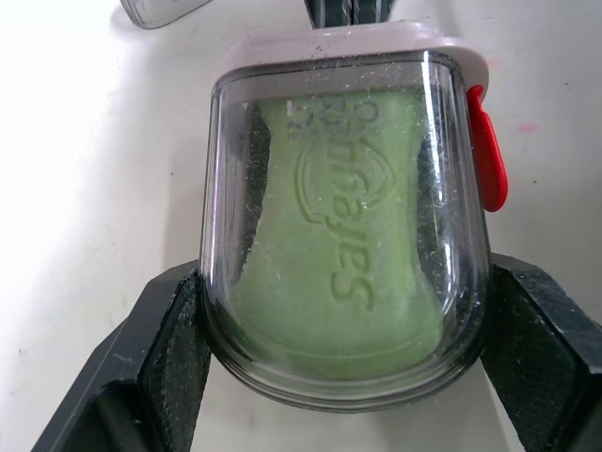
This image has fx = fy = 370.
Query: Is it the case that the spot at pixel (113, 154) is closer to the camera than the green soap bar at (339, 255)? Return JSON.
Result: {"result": false}
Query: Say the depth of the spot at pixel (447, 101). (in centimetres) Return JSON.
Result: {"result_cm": 8.4}
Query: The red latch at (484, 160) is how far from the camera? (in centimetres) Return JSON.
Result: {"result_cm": 9.0}
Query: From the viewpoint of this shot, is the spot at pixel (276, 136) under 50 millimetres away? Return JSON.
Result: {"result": false}
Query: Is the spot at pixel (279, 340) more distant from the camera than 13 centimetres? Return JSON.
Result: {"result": false}
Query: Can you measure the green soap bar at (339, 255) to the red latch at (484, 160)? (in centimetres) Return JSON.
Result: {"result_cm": 4.6}
